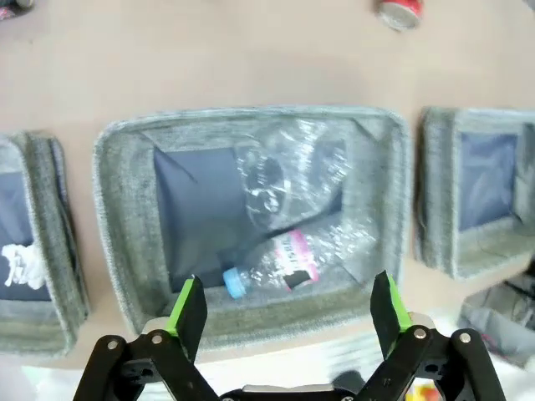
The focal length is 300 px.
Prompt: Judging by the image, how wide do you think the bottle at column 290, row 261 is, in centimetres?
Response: 5.7 centimetres.

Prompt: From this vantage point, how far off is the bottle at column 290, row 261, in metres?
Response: 0.297 metres.

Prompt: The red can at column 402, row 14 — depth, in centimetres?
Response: 28.4 centimetres.

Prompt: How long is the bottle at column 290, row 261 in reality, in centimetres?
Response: 13.2 centimetres.

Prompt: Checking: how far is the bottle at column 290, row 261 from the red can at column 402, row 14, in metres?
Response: 0.311 metres.

